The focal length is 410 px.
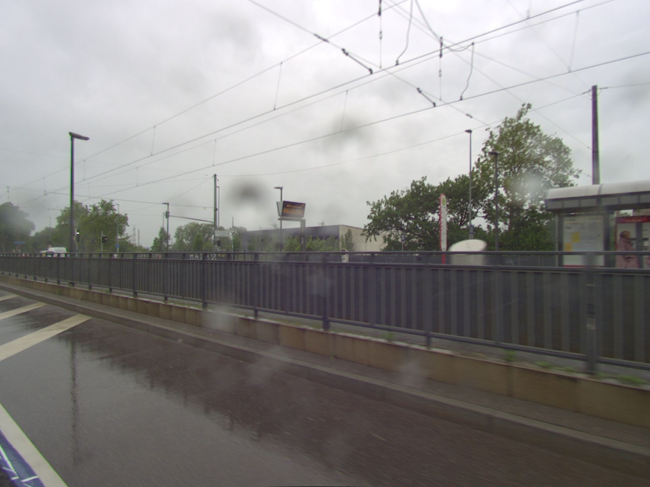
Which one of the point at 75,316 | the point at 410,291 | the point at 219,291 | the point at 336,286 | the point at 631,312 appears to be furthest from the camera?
the point at 75,316

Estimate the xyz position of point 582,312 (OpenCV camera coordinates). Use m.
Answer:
(2.04, 0.53, 3.25)

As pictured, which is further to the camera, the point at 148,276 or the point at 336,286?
the point at 148,276

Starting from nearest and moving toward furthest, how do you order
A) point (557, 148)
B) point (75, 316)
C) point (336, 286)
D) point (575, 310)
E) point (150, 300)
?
1. point (575, 310)
2. point (336, 286)
3. point (150, 300)
4. point (75, 316)
5. point (557, 148)

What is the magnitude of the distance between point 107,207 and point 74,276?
7409cm

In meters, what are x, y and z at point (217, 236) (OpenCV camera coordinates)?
(-13.46, -0.88, 50.65)

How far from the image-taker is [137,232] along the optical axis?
118ft

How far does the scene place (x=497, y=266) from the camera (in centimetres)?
1531

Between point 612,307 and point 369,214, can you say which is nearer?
point 612,307

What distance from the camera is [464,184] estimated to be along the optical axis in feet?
105

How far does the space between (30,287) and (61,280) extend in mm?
3415

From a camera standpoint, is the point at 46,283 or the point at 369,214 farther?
the point at 369,214

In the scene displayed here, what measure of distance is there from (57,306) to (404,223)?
3161 cm

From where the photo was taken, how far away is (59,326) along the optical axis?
41.7ft

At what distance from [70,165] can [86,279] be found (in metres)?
4.04

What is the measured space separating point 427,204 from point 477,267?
60.7ft

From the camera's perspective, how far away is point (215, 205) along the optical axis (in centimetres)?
5454

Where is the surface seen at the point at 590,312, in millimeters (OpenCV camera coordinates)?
(2106, 531, 3261)

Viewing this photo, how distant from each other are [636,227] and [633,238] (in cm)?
34

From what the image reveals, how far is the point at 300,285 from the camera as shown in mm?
5458

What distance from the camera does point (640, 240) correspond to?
12020mm

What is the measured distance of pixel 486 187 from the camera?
34097mm

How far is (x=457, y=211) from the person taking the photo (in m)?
33.1
